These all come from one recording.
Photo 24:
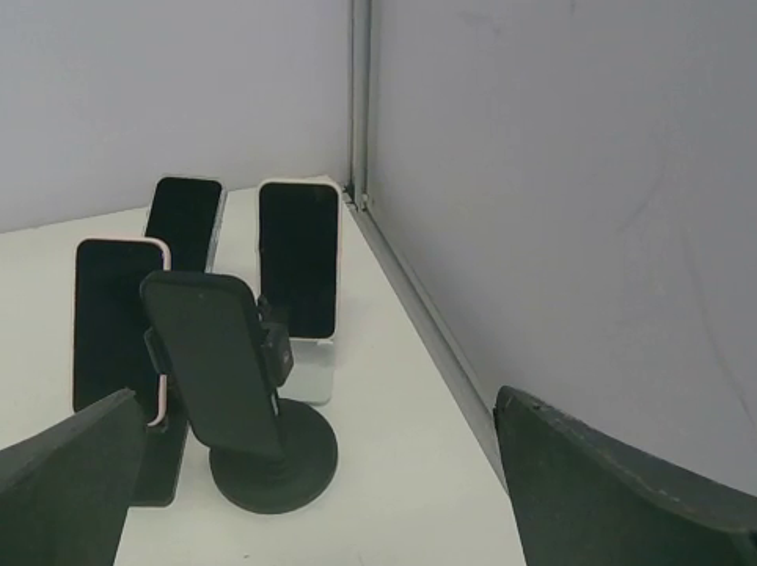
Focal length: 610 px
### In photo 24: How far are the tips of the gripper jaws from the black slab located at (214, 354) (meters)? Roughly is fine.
approx. 0.25 m

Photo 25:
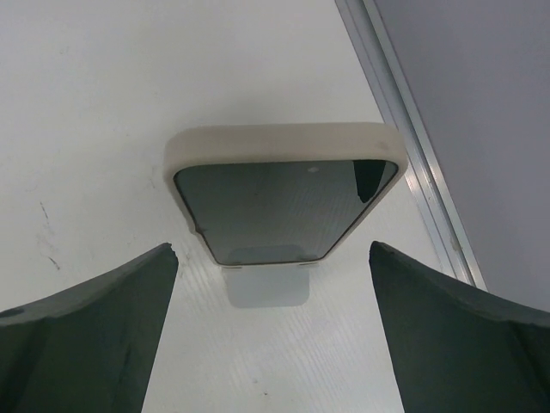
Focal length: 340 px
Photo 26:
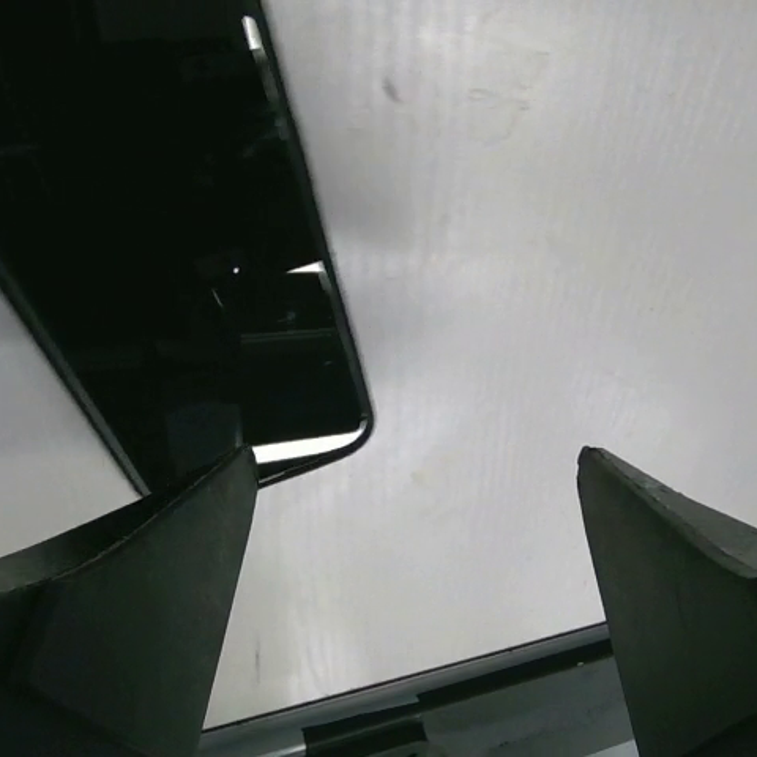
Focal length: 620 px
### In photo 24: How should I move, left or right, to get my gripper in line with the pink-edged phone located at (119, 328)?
left

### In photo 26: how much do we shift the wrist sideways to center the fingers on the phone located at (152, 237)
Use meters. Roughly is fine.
0.06 m left

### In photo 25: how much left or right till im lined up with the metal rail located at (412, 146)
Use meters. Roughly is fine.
0.12 m right

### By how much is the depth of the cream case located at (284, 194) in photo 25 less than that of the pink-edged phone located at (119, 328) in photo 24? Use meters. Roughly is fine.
0.36 m

